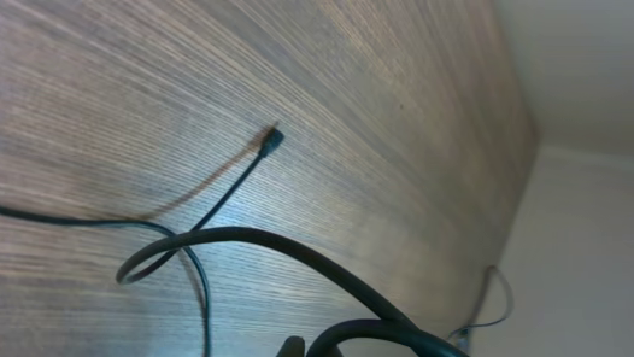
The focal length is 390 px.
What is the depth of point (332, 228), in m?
0.34
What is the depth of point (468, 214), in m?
0.60
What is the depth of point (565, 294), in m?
0.74
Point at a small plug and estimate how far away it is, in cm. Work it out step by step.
Pixel: (274, 138)
Edge pixels: (260, 155), (279, 132)
Size in the image = √((279 − 260)² + (155 − 132)²) = 30 px
Actual size ≈ 2.1 cm
Distance = focal length × actual size ÷ size in the image = 390 × 2.1 ÷ 30 = 27.3 cm
